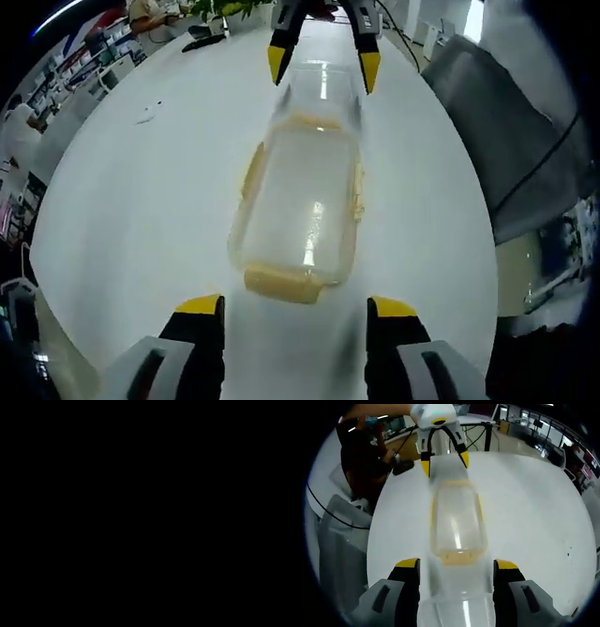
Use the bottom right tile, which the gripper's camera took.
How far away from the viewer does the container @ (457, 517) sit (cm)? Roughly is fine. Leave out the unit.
21

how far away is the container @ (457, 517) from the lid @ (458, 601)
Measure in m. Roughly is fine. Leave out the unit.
0.17

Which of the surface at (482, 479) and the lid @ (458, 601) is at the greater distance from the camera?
surface at (482, 479)

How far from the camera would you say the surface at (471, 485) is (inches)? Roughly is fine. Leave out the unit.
10

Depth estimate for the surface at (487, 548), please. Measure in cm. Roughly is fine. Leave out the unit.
18

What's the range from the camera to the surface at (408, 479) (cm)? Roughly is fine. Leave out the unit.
29

